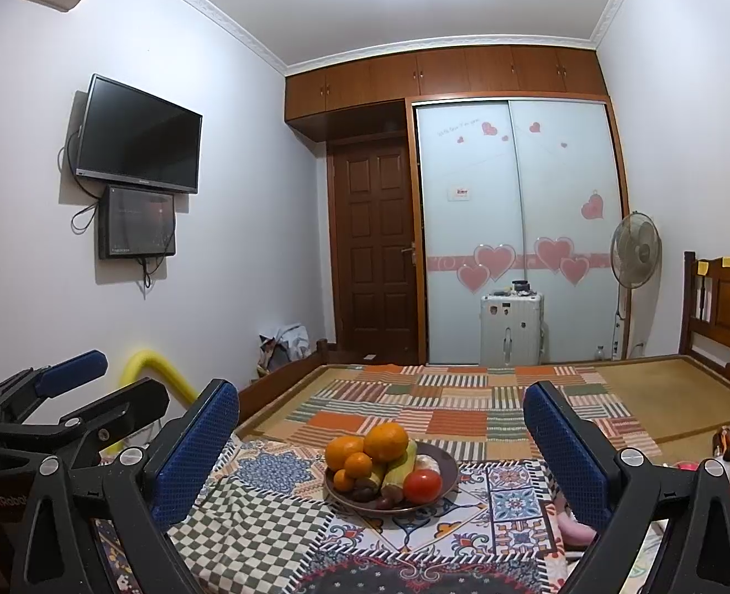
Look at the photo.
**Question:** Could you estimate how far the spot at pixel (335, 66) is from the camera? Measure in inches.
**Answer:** 91.3 inches

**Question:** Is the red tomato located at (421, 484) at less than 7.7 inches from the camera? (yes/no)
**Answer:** no

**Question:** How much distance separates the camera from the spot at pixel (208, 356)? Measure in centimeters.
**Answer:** 173.0 centimeters

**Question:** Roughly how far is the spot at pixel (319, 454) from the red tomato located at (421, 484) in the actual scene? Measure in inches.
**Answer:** 9.7 inches

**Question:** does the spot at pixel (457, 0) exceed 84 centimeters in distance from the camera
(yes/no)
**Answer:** yes

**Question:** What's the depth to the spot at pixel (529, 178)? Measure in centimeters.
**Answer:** 204.2 centimeters

